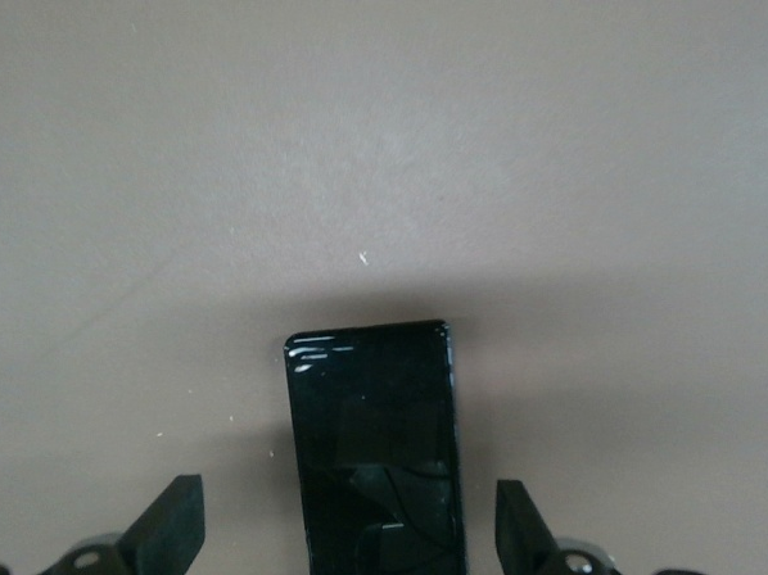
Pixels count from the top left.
Operator: Distance of the slim black phone located at (x=378, y=469) from the gripper fingertips (centimeters)?
Robot: 5.4 cm
